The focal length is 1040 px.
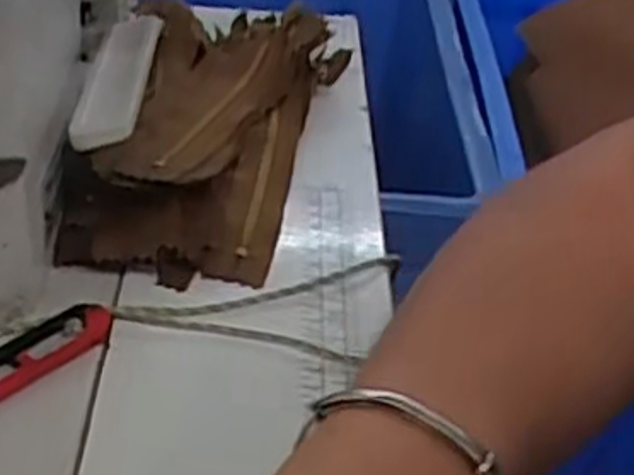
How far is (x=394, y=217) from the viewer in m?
0.62

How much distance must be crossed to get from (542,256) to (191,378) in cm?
14.3

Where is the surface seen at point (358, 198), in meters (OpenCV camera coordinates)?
(0.020, -0.019, 0.523)

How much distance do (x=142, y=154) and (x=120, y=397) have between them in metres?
0.11

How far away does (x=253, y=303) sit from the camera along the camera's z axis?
40.8 cm

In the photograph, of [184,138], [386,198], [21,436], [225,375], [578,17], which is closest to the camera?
[21,436]

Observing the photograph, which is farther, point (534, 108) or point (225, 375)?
point (534, 108)

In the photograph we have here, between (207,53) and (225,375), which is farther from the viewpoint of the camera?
(207,53)

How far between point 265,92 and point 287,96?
0.042 feet

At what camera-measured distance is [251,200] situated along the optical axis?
478 millimetres

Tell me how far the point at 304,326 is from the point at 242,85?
179 millimetres

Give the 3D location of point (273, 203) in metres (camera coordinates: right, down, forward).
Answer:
(-0.020, -0.016, 0.482)

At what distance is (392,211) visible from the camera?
615 millimetres

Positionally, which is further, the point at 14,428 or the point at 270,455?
the point at 270,455

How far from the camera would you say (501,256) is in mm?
325

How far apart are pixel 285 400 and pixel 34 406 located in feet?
0.32

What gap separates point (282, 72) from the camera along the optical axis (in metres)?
0.55

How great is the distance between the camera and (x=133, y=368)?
389mm

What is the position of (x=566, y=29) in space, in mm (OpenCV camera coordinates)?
(184, -154, 808)

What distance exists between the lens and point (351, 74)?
23.09 inches

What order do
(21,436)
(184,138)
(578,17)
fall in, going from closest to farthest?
(21,436) < (184,138) < (578,17)

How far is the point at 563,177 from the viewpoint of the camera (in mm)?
355

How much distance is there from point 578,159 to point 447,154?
0.37 metres
